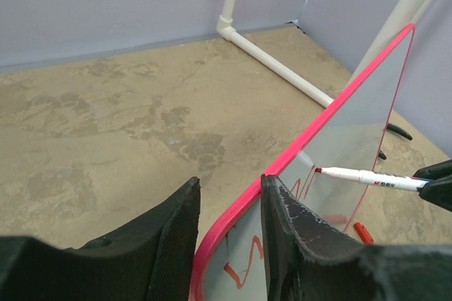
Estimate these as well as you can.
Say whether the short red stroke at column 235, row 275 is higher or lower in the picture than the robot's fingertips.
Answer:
The short red stroke at column 235, row 275 is lower in the picture.
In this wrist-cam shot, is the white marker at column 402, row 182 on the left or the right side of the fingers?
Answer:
The answer is right.
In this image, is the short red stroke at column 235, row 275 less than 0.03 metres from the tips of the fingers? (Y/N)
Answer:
N
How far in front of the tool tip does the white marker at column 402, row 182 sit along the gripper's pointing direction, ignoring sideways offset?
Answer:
Still 3.9 centimetres.
